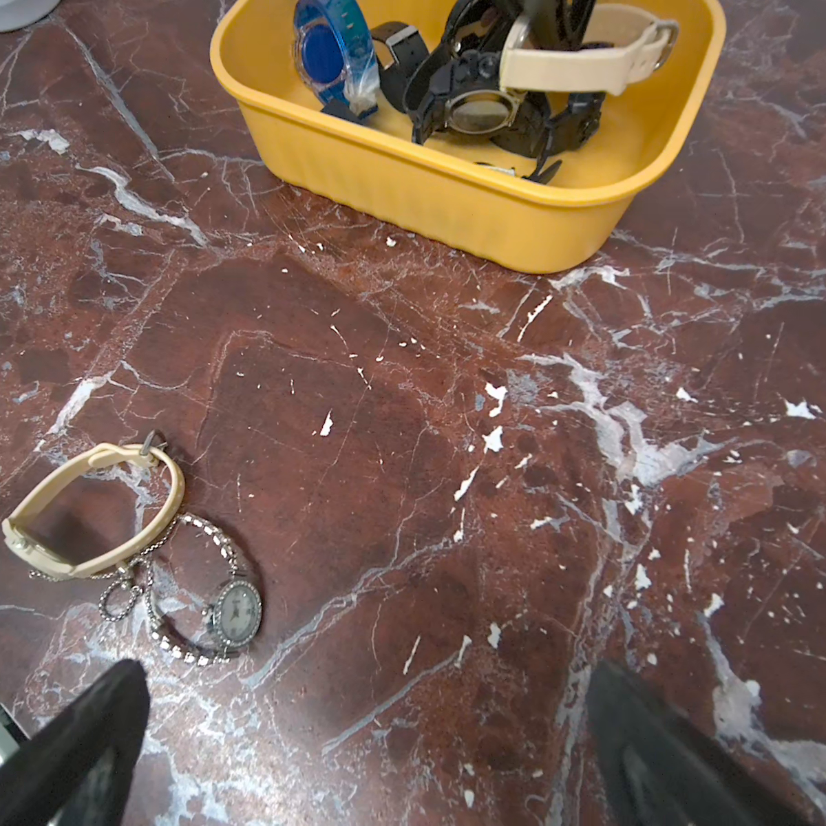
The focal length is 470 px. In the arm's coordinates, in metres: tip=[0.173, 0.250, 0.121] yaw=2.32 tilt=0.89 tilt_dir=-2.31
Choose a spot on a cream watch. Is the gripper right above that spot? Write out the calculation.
Cream watch: at (563, 71)
Spot straight below the gripper: (396, 661)
Gap right in the picture ~ 0.085 m
Gap up in the picture ~ 0.226 m
Picture right, in the arm's axes = (cos(yaw), sin(yaw)) = (cos(2.32), sin(2.32)) = (-0.681, 0.732)
Picture up, in the arm's axes = (-sin(yaw), cos(yaw)) = (-0.732, -0.681)
Move = gap right * picture right + gap up * picture up = 0.085 * (-0.681, 0.732) + 0.226 * (-0.732, -0.681) = (-0.223, -0.092) m
Goal = tip + move = (0.173, 0.250) + (-0.223, -0.092) = (-0.050, 0.158) m
Distance to move = sqrt((-0.223)**2 + (-0.092)**2) = 0.241 m
Lined up (within 0.02 m)? 0.241 >= 0.02, so no
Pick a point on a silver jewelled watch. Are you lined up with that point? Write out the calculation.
Silver jewelled watch: at (233, 615)
Spot straight below the gripper: (396, 661)
Gap right in the picture ~ -0.067 m
Gap up in the picture ~ 0.016 m
Picture right, in the arm's axes = (cos(yaw), sin(yaw)) = (cos(2.32), sin(2.32)) = (-0.681, 0.732)
Picture up, in the arm's axes = (-sin(yaw), cos(yaw)) = (-0.732, -0.681)
Move = gap right * picture right + gap up * picture up = -0.067 * (-0.681, 0.732) + 0.016 * (-0.732, -0.681) = (0.034, -0.060) m
Goal = tip + move = (0.173, 0.250) + (0.034, -0.060) = (0.207, 0.190) m
Distance to move = sqrt(0.034**2 + (-0.060)**2) = 0.069 m
Lined up (within 0.02 m)? 0.069 >= 0.02, so no
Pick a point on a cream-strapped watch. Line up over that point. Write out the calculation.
Cream-strapped watch: at (98, 515)
Spot straight below the gripper: (396, 661)
Gap right in the picture ~ -0.148 m
Gap up in the picture ~ 0.060 m
Picture right, in the arm's axes = (cos(yaw), sin(yaw)) = (cos(2.32), sin(2.32)) = (-0.681, 0.732)
Picture up, in the arm's axes = (-sin(yaw), cos(yaw)) = (-0.732, -0.681)
Move = gap right * picture right + gap up * picture up = -0.148 * (-0.681, 0.732) + 0.060 * (-0.732, -0.681) = (0.057, -0.149) m
Goal = tip + move = (0.173, 0.250) + (0.057, -0.149) = (0.230, 0.101) m
Distance to move = sqrt(0.057**2 + (-0.149)**2) = 0.160 m
Lined up before moving (within 0.02 m)? 0.160 >= 0.02, so no
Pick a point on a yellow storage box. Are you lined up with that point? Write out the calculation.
Yellow storage box: at (433, 193)
Spot straight below the gripper: (396, 661)
Gap right in the picture ~ 0.025 m
Gap up in the picture ~ 0.196 m
Picture right, in the arm's axes = (cos(yaw), sin(yaw)) = (cos(2.32), sin(2.32)) = (-0.681, 0.732)
Picture up, in the arm's axes = (-sin(yaw), cos(yaw)) = (-0.732, -0.681)
Move = gap right * picture right + gap up * picture up = 0.025 * (-0.681, 0.732) + 0.196 * (-0.732, -0.681) = (-0.160, -0.115) m
Goal = tip + move = (0.173, 0.250) + (-0.160, -0.115) = (0.013, 0.135) m
Distance to move = sqrt((-0.160)**2 + (-0.115)**2) = 0.197 m
Lined up (within 0.02 m)? 0.197 >= 0.02, so no
